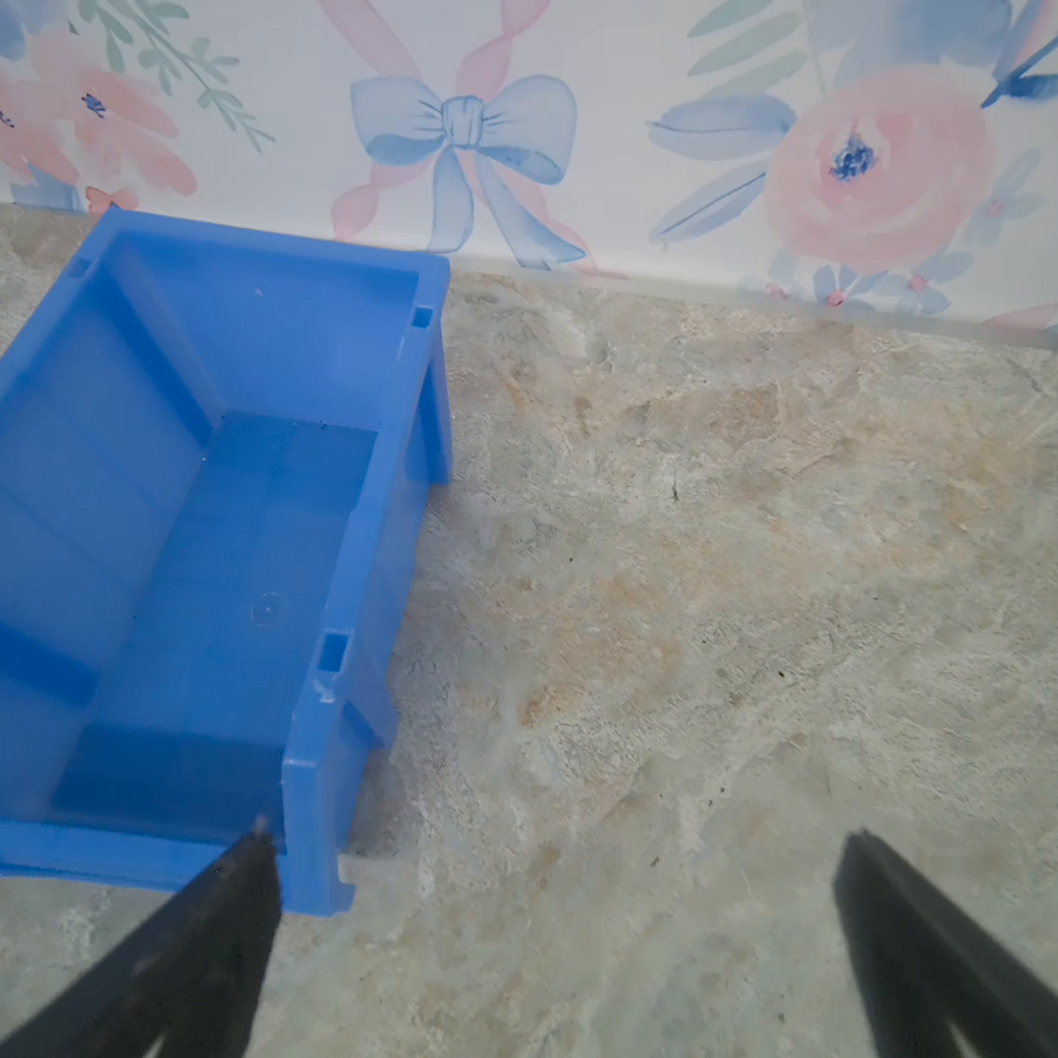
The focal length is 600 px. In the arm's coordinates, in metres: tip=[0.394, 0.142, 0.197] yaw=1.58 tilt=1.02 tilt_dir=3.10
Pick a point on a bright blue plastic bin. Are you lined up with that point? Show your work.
Bright blue plastic bin: pixel (85, 674)
Where the gripper would land if lowered vertically: (523, 892)
Offset right in the image ≈ -0.197 m
Offset up in the image ≈ 0.079 m
Image right, in the arm's axes = (cos(yaw), sin(yaw)) = (cos(1.58), sin(1.58)) = (-0.009, 1.000)
Image up, in the arm's axes = (-sin(yaw), cos(yaw)) = (-1.000, -0.009)
Move = offset right × image right + offset up × image up = -0.197 × (-0.009, 1.000) + 0.079 × (-1.000, -0.009) = (-0.077, -0.198) m
Goal = tip + move = (0.394, 0.142) + (-0.077, -0.198) = (0.317, -0.056) m
Length of the move = √((-0.077)² + (-0.198)²) = 0.212 m
Lined up (within 0.02 m)? 0.212 ≥ 0.02, so no
